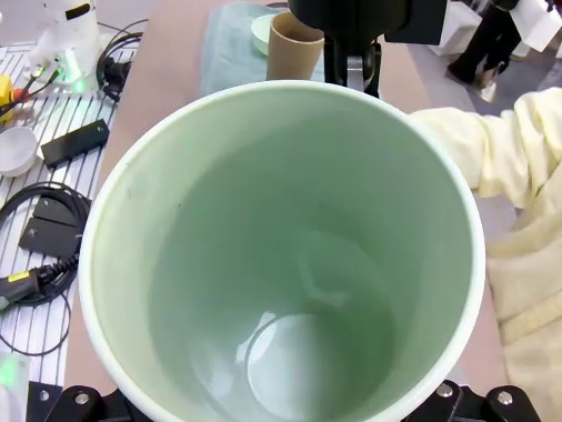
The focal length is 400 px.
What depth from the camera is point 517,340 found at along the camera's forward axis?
1.591 ft

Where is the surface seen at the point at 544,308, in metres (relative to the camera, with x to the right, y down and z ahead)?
(0.343, 0.126, 0.436)

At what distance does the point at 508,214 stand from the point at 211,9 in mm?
1623

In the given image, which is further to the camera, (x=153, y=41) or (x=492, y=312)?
(x=153, y=41)

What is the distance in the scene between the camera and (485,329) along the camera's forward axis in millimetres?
517

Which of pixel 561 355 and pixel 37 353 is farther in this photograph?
pixel 37 353

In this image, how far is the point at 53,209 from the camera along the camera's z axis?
0.66 meters

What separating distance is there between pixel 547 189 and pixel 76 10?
2.989ft

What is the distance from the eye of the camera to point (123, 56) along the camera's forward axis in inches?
34.44

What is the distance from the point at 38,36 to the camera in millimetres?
1972

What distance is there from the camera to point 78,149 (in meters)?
0.74

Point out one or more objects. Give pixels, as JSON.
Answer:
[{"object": "cup", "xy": [283, 274]}]

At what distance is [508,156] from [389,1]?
1.164ft

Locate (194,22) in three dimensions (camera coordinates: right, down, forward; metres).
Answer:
(-0.185, -0.402, 0.785)

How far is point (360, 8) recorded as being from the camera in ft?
0.54

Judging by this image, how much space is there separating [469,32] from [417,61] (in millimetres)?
441

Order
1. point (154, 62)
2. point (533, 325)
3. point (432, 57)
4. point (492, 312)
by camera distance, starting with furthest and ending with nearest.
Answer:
point (432, 57) → point (154, 62) → point (492, 312) → point (533, 325)

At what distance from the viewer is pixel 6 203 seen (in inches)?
25.59
